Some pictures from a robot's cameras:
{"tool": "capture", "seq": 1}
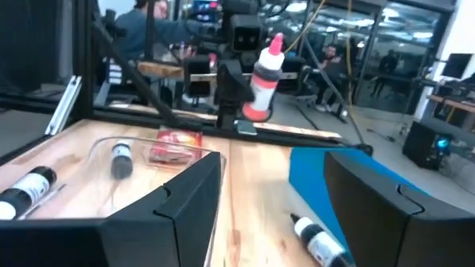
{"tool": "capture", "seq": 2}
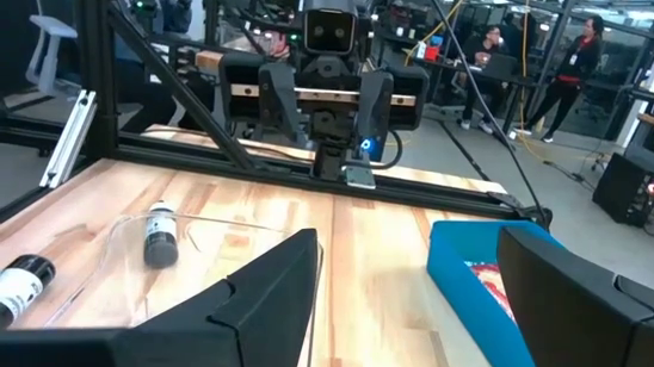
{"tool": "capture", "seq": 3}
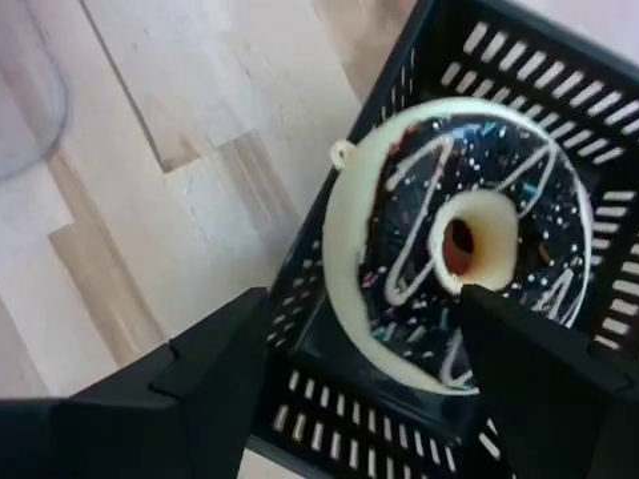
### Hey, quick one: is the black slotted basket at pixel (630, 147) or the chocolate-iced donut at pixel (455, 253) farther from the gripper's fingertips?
the black slotted basket

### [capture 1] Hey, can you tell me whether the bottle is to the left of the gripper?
yes

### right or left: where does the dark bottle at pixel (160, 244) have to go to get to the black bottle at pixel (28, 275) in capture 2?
left

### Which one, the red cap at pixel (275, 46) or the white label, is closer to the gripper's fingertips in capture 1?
the red cap

